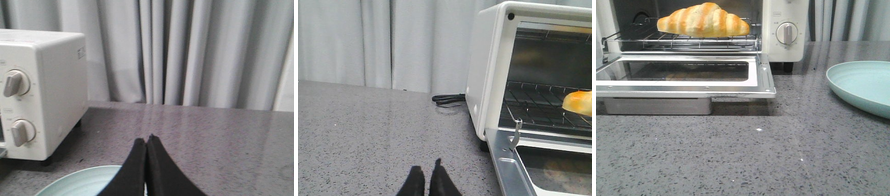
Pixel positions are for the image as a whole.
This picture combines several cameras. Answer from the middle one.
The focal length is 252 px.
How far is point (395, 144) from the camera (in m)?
0.371
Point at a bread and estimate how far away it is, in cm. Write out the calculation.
Pixel: (579, 100)
Edges: (576, 91), (576, 113)
Span in pixels = 113 − 91 = 22 px
Actual span ≈ 2.9 cm
Distance = focal length × actual span ÷ span in pixels = 252 × 2.9 ÷ 22 = 33.2 cm
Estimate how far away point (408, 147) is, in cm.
36.4
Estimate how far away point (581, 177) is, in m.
0.329
